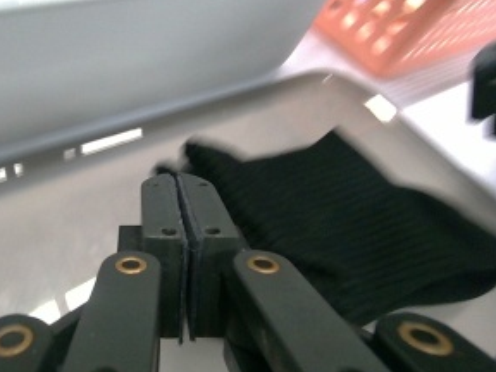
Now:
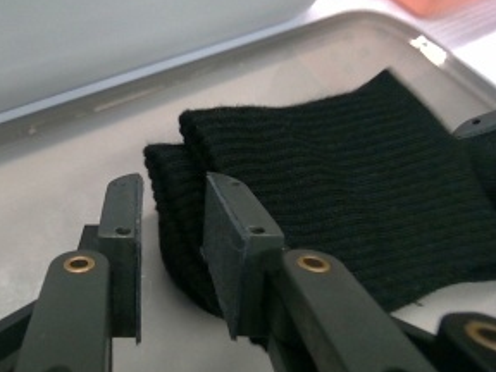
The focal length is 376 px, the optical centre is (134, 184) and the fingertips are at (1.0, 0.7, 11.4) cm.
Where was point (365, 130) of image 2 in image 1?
[320, 175]
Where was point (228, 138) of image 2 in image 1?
[209, 172]
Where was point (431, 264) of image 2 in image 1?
[375, 289]
